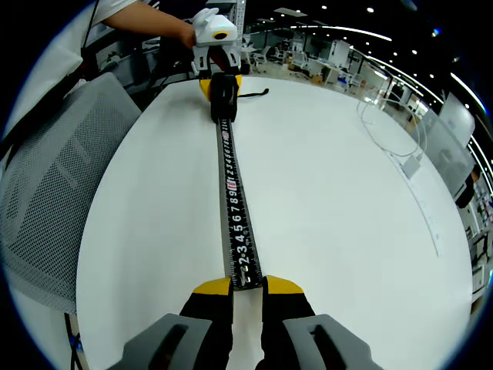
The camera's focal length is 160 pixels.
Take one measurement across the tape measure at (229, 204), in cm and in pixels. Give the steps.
Physical span ≈ 2.6 cm
Edges: (221, 206), (246, 201)
Span in the image = √((246 - 221)² + (206 - 201)²) = 25 px
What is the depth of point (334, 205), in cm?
18.2
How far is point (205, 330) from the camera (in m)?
0.048
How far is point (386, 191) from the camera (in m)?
0.207
